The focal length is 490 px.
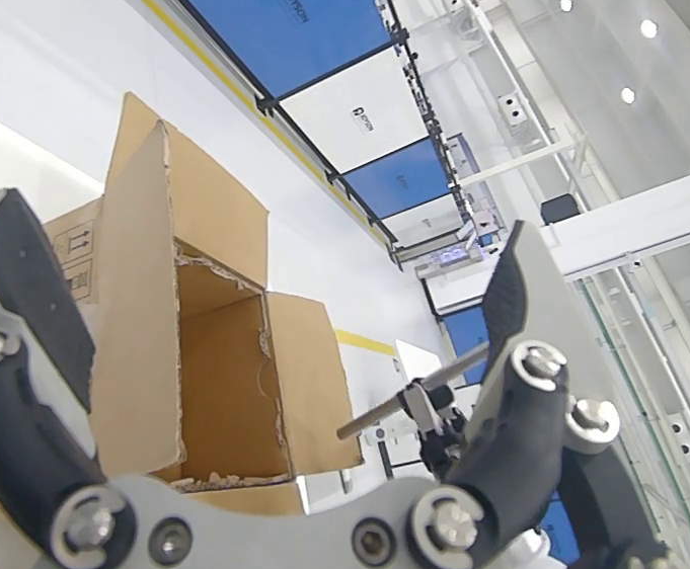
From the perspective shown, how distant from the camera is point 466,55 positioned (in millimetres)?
6899

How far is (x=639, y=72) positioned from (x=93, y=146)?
7.008 m

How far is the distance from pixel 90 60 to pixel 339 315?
2439 millimetres

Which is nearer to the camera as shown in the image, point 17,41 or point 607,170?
point 17,41

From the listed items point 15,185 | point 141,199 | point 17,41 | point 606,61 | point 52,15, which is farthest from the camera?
point 606,61

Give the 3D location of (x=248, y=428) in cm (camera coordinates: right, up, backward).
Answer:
(-11.8, -17.6, -61.6)

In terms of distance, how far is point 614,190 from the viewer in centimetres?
678.2

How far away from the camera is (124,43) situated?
1900 millimetres

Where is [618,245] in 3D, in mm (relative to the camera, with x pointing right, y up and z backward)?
(2966, 447, -5675)

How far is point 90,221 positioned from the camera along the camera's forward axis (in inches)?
15.22

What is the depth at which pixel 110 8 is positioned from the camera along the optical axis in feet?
6.115

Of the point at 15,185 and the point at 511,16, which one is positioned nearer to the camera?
the point at 15,185

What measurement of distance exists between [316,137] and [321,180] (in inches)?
19.48

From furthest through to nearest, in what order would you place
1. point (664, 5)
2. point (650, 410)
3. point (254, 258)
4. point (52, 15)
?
point (650, 410) → point (664, 5) → point (52, 15) → point (254, 258)

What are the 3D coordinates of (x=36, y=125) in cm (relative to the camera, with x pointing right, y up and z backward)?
(-93.7, 47.7, -129.8)

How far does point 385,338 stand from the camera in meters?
4.646

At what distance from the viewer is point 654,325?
760.4cm

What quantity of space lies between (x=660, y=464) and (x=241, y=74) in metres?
7.953

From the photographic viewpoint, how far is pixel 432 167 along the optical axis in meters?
4.829

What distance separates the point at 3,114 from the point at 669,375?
27.970 feet

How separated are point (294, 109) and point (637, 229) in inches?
161.67

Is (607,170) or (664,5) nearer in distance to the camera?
(664,5)

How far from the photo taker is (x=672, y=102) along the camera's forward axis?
236.53 inches
